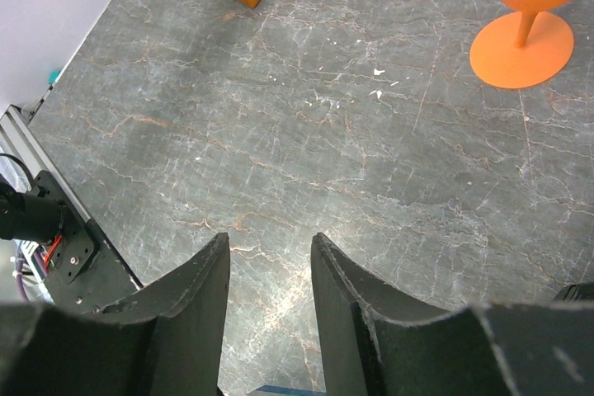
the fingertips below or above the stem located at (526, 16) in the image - below
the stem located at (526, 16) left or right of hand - right
